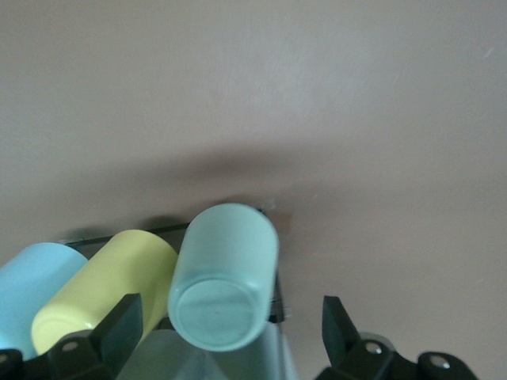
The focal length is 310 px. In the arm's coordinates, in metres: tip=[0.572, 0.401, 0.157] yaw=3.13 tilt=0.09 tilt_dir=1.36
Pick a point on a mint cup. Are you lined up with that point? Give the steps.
Mint cup: pixel (226, 276)
Going straight down, the gripper lands at: (235, 299)
Offset right in the picture ≈ -0.005 m
Offset up in the picture ≈ 0.013 m
Picture right, in the arm's axes = (cos(yaw), sin(yaw)) = (cos(3.13), sin(3.13)) = (-1.000, 0.012)
Picture up, in the arm's axes = (-sin(yaw), cos(yaw)) = (-0.012, -1.000)
Move = offset right × picture right + offset up × picture up = -0.005 × (-1.000, 0.012) + 0.013 × (-0.012, -1.000) = (0.005, -0.013) m
New position = tip + move = (0.572, 0.401) + (0.005, -0.013) = (0.577, 0.388) m
Length of the move = √(0.005² + (-0.013)²) = 0.014 m
Lined up (within 0.02 m)? 0.014 < 0.02, so yes
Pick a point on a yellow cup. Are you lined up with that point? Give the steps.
Yellow cup: pixel (111, 282)
Going straight down, the gripper lands at: (235, 299)
Offset right in the picture ≈ -0.084 m
Offset up in the picture ≈ -0.006 m, after correcting for the viewing angle (in raw pixels, the point is above the landing spot)
Picture right, in the arm's axes = (cos(yaw), sin(yaw)) = (cos(3.13), sin(3.13)) = (-1.000, 0.012)
Picture up, in the arm's axes = (-sin(yaw), cos(yaw)) = (-0.012, -1.000)
Move = offset right × picture right + offset up × picture up = -0.084 × (-1.000, 0.012) + (-0.006) × (-0.012, -1.000) = (0.084, 0.005) m
New position = tip + move = (0.572, 0.401) + (0.084, 0.005) = (0.656, 0.406) m
Length of the move = √(0.084² + 0.005²) = 0.084 m
Lined up (within 0.02 m)? 0.084 ≥ 0.02, so no
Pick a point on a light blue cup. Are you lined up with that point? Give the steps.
Light blue cup: pixel (36, 276)
Going straight down, the gripper lands at: (235, 299)
Offset right in the picture ≈ -0.149 m
Offset up in the picture ≈ -0.011 m, after correcting for the viewing angle (in raw pixels, the point is above the landing spot)
Picture right, in the arm's axes = (cos(yaw), sin(yaw)) = (cos(3.13), sin(3.13)) = (-1.000, 0.012)
Picture up, in the arm's axes = (-sin(yaw), cos(yaw)) = (-0.012, -1.000)
Move = offset right × picture right + offset up × picture up = -0.149 × (-1.000, 0.012) + (-0.011) × (-0.012, -1.000) = (0.149, 0.009) m
New position = tip + move = (0.572, 0.401) + (0.149, 0.009) = (0.721, 0.410) m
Length of the move = √(0.149² + 0.009²) = 0.149 m
Lined up (within 0.02 m)? 0.149 ≥ 0.02, so no
